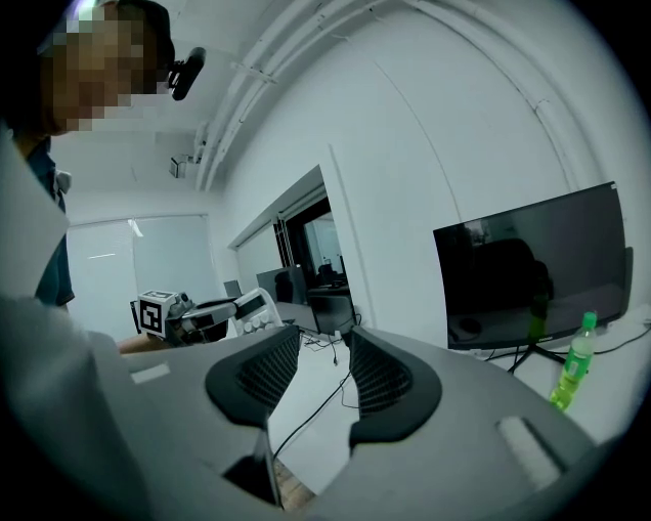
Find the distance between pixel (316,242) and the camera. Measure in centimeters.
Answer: 131.4 cm
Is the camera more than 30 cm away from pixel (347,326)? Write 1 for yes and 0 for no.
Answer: 1
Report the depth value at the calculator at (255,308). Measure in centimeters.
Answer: 27.1 cm
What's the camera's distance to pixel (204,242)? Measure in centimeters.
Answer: 204.3 cm
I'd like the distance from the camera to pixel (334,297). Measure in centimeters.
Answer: 80.5 cm
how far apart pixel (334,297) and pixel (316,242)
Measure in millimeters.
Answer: 631 mm
